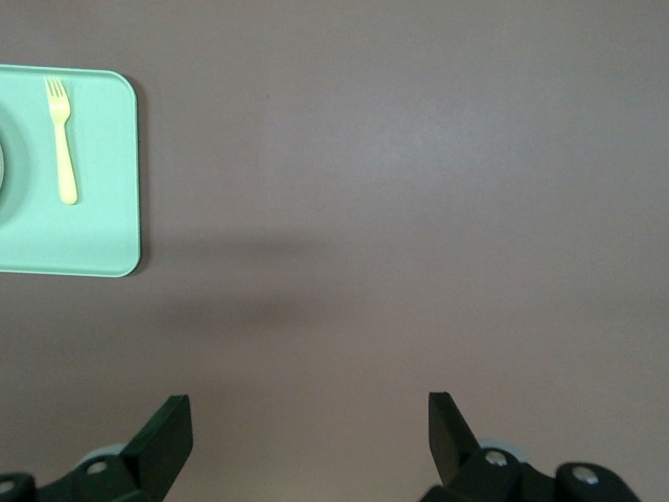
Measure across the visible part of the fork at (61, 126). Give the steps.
Physical size ≈ 16.2 cm
Edge pixels: (55, 77), (71, 204)
Apparent size = √((71 − 55)² + (204 − 77)²) = 128 px
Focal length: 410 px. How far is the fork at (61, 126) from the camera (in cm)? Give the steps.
Depth = focal length × physical size / apparent size = 410 × 16.2 / 128 = 51.9 cm
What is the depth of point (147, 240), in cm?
54.7
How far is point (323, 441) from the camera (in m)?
0.595
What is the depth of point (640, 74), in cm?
51.0
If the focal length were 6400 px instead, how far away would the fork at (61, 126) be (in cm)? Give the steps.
Depth = focal length × physical size / apparent size = 6400 × 16.2 / 128 = 810.0 cm
